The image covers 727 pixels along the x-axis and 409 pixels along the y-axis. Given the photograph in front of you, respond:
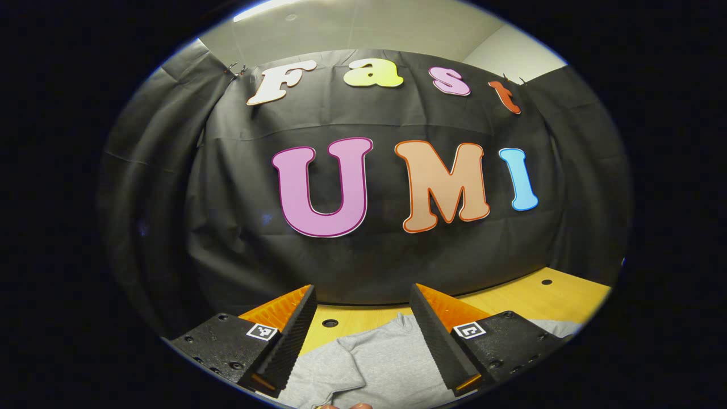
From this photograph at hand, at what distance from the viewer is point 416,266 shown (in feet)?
1.747

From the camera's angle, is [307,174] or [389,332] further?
[307,174]

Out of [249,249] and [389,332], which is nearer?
[389,332]

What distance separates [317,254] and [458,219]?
454mm

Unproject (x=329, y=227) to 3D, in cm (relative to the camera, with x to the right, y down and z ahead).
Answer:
(-10.0, 7.0, 51.7)

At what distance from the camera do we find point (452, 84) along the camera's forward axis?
0.545 metres

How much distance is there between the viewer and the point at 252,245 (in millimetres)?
520

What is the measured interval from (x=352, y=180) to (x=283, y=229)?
274 mm

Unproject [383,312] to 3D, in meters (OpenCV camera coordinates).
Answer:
(0.067, 0.407, 0.514)

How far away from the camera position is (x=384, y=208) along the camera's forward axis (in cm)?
51.6

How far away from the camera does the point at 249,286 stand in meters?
0.499

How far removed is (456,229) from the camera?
0.518 m

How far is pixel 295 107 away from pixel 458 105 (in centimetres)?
61.1

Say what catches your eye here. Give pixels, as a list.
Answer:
- sweatshirt (380, 364)

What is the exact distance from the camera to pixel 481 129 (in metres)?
0.526

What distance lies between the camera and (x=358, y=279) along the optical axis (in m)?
0.532

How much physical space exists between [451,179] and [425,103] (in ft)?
1.079
